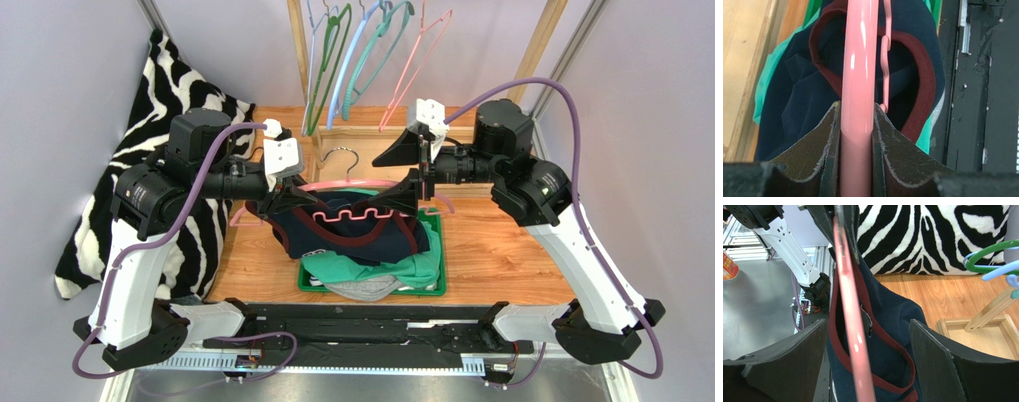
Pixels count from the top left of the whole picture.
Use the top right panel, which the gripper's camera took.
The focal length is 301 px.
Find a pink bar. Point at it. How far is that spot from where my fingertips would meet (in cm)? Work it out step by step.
Where the fingertips would meet: at (856, 112), depth ≈ 14.9 cm
Pink bar: at (861, 43), depth ≈ 11.0 cm
Ahead = object depth - fingertip depth = 11.0 - 14.9 = -3.9 cm
Right of the fingertips ≈ 0.2 cm
Down from the fingertips ≈ -3.0 cm
Straight-line distance = √(ahead² + right² + down²) = √((-3.9)² + 0.2² + (-3.0)²) = 4.9 cm
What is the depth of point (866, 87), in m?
0.108
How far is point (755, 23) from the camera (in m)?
0.644
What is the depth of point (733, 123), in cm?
59.0
